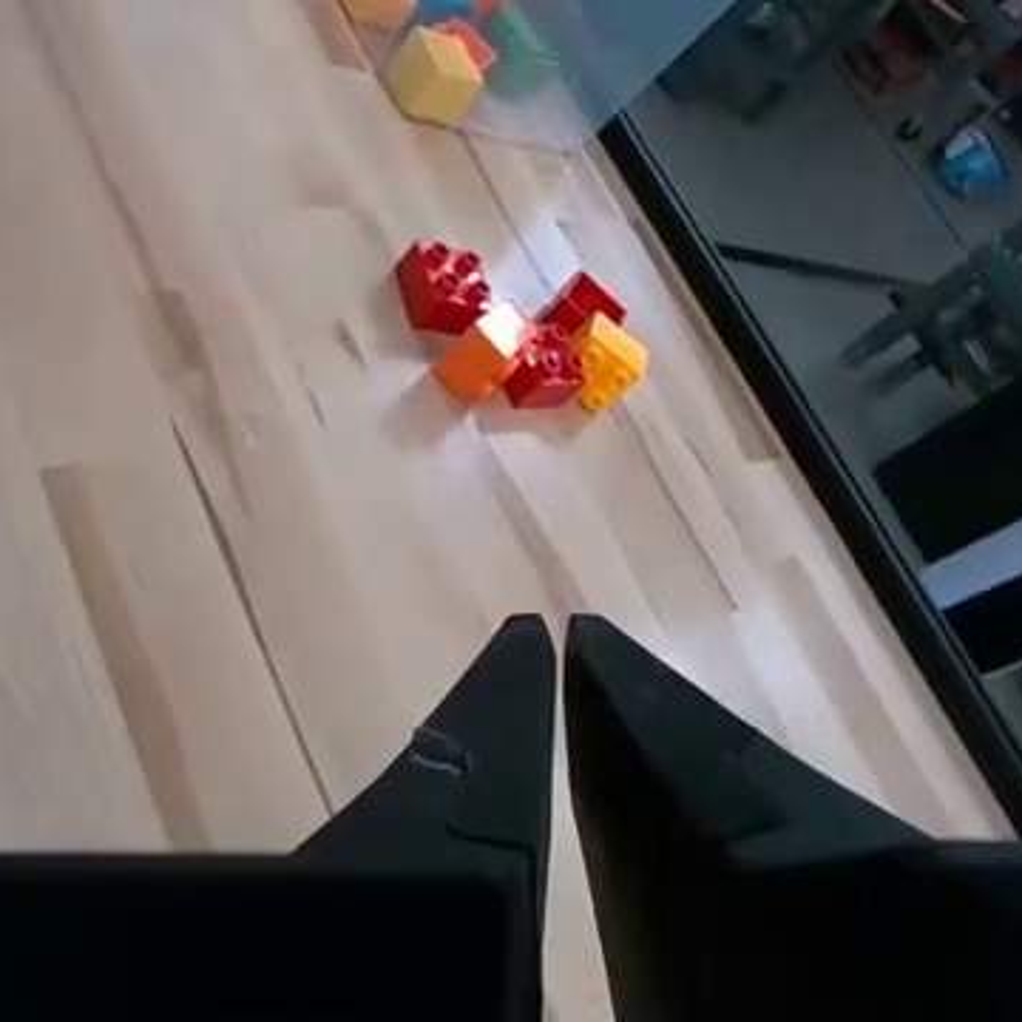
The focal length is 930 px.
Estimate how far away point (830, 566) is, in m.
0.493
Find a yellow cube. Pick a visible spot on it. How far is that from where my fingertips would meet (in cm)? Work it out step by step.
Where the fingertips would meet: at (578, 661), depth: about 10.9 cm
Yellow cube: at (430, 80), depth: about 45.2 cm
Forward = object depth - fingertip depth = 45.2 - 10.9 = 34.3 cm
Right of the fingertips: about -3.9 cm
Down from the fingertips: about -22.5 cm
Distance = sqrt(forward^2 + right^2 + down^2) = sqrt(34.3^2 + (-3.9)^2 + (-22.5)^2) = 41.2 cm
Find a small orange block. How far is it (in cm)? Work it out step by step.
Location: (475, 364)
Edges: (449, 392), (523, 318)
Span in pixels = sqrt((523 - 449)^2 + (392 - 318)^2) = 105 px
True span: about 4.2 cm
Distance from the camera = focal length * true span / span in pixels = 930 * 4.2 / 105 = 37.2 cm
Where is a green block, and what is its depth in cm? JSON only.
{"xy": [526, 69], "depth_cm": 49.5}
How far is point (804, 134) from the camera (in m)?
3.923
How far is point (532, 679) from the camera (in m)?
0.086
